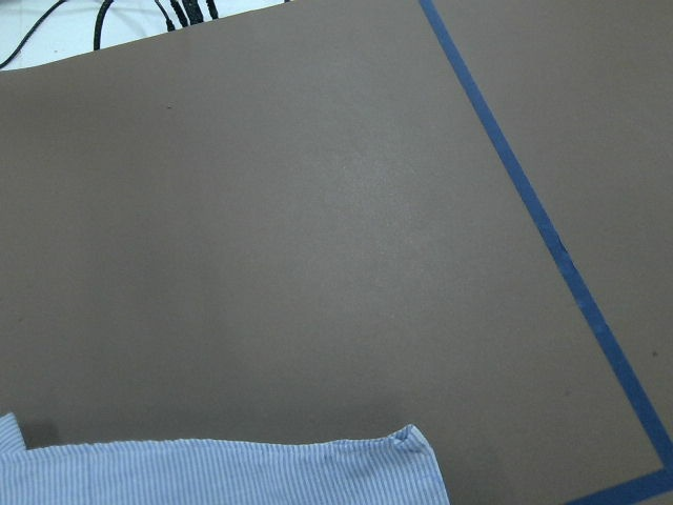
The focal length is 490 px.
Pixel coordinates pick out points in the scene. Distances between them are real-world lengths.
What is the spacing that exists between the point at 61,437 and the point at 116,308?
0.246ft

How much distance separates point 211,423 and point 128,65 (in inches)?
11.13

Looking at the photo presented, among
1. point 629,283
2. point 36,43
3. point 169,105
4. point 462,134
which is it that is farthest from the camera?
point 36,43

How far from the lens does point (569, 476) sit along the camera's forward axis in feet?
0.796

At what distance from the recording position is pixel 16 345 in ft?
0.947

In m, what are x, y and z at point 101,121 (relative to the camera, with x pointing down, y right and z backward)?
(-0.096, -0.174, -0.359)

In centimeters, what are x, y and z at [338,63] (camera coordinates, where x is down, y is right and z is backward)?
(-14.2, 0.0, -36.9)

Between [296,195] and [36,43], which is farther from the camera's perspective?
[36,43]

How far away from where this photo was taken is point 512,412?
25.7 centimetres

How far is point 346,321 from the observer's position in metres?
0.283

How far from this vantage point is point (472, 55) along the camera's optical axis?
1.199ft

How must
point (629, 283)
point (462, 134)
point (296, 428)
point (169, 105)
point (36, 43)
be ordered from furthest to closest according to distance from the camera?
1. point (36, 43)
2. point (169, 105)
3. point (462, 134)
4. point (629, 283)
5. point (296, 428)

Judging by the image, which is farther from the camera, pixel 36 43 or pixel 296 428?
pixel 36 43

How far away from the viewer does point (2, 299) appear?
0.302m

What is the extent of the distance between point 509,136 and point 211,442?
0.268m

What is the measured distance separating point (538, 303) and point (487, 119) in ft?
0.446

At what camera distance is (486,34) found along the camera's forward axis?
37.4 centimetres

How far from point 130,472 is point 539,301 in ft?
0.798

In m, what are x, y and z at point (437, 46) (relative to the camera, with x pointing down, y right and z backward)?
(-0.156, 0.076, -0.371)

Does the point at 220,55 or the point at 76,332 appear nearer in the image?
the point at 76,332

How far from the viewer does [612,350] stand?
10.53 inches

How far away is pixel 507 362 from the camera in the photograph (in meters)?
0.268

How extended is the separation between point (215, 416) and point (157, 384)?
3.9 centimetres
